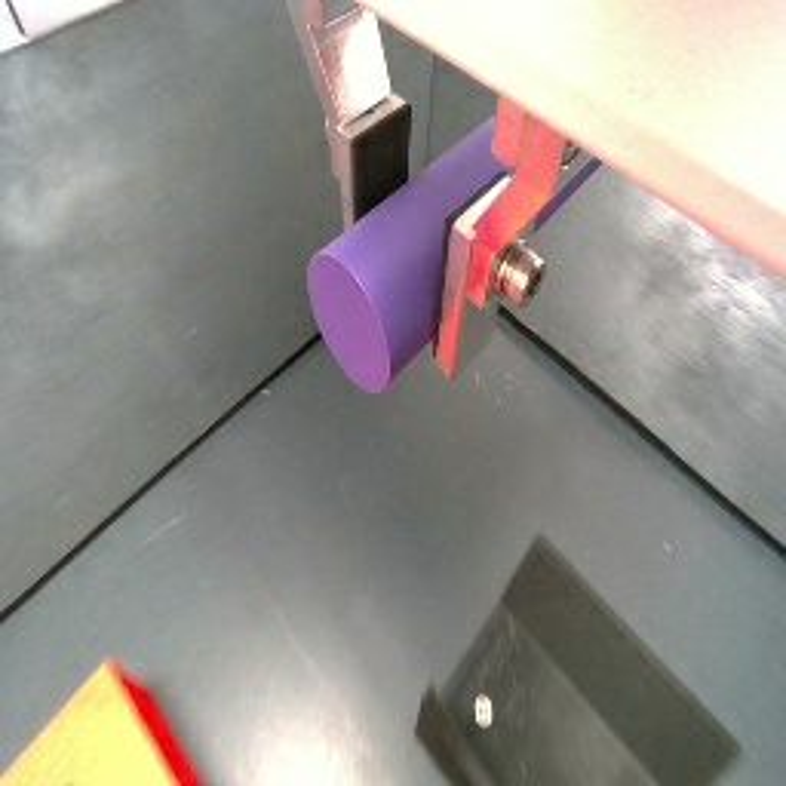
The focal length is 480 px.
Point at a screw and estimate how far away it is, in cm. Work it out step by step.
Position in the image: (520, 271)
Opposite edges: (499, 259), (539, 287)
Apparent size = √((539 − 499)² + (287 − 259)²) = 49 px
Physical size ≈ 1.2 cm
Depth = focal length × physical size / apparent size = 480 × 1.2 / 49 = 11.8 cm
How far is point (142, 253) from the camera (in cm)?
32.1
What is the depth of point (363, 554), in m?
0.315
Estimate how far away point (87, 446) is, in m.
0.311
